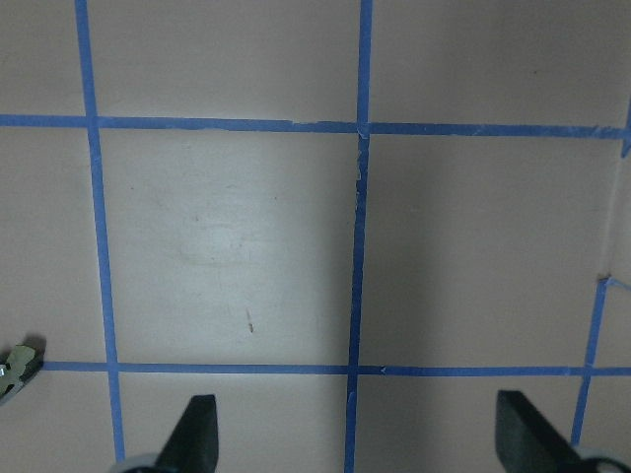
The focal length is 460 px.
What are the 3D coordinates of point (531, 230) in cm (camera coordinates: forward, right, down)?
(43.3, 20.3, -0.8)

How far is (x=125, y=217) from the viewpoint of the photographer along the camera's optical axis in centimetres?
42.4

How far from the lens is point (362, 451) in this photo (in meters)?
0.487

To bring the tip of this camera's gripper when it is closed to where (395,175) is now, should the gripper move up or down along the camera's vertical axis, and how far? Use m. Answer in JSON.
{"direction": "up", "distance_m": 0.115}

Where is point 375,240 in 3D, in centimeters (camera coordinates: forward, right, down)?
(43.4, 5.4, 0.2)

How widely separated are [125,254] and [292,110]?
20.6 centimetres

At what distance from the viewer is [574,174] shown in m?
0.422

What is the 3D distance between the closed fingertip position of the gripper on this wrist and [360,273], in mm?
283

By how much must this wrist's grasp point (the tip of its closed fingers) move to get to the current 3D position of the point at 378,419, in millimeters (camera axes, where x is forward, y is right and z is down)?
(318, 50, 132)

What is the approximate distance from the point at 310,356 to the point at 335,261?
0.102m

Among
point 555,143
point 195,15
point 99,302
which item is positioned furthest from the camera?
point 99,302

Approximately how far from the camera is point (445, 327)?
17.93 inches

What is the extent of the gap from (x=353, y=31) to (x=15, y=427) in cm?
51.6

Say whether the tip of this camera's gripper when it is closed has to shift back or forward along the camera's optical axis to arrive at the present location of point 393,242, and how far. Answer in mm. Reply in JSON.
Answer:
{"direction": "forward", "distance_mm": 274}

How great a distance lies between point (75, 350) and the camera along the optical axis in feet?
1.489

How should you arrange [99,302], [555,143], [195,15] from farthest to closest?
1. [99,302]
2. [555,143]
3. [195,15]

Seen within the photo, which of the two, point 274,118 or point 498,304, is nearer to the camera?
point 274,118

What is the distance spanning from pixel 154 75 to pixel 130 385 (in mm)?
303

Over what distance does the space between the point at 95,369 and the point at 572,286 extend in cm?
48.1

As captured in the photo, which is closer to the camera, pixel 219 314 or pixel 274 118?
pixel 274 118

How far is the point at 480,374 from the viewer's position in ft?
1.536

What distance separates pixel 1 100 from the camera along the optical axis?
1.304 ft

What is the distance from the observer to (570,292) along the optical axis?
0.449 m

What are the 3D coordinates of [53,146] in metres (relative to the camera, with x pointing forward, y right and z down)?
(0.407, -0.236, -0.082)

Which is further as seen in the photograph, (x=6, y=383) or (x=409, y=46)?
(x=6, y=383)

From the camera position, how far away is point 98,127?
0.405 meters

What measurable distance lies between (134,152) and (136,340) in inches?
7.25
